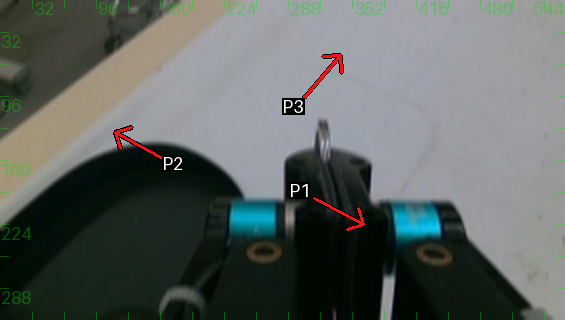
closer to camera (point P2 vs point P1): Point P1.
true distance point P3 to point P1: 31.2 cm.
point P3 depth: 37.3 cm.
